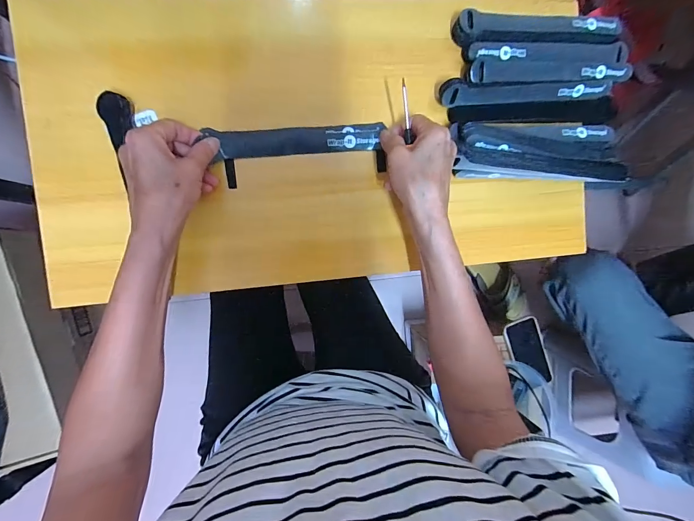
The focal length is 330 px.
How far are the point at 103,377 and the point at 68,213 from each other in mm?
194

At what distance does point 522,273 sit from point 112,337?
948mm

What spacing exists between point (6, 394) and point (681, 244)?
1.40 meters

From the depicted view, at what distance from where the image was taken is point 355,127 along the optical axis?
36.1cm

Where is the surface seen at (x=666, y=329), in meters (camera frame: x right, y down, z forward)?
(0.575, 0.125, 0.602)

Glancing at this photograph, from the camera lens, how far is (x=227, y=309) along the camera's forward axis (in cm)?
46.7

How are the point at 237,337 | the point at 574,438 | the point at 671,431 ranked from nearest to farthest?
the point at 237,337
the point at 671,431
the point at 574,438

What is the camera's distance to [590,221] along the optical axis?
106.0 centimetres

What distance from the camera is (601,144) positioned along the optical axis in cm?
38.9

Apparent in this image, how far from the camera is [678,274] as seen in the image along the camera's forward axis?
863 millimetres

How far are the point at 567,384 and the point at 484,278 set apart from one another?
0.35 meters

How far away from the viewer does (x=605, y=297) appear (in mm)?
571

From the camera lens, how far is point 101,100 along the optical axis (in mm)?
312

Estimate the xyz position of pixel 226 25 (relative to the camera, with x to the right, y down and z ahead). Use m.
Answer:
(-0.118, -0.229, 0.325)

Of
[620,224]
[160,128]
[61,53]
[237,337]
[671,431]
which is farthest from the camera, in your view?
[620,224]

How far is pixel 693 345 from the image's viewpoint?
0.58 meters

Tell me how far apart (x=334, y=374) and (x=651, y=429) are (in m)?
0.61

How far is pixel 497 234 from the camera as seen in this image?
1.305 feet

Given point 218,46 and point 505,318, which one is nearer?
point 218,46

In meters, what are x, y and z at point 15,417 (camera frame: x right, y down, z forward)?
(-0.467, 0.221, 0.471)

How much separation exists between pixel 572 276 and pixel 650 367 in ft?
0.70

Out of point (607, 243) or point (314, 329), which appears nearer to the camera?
point (314, 329)
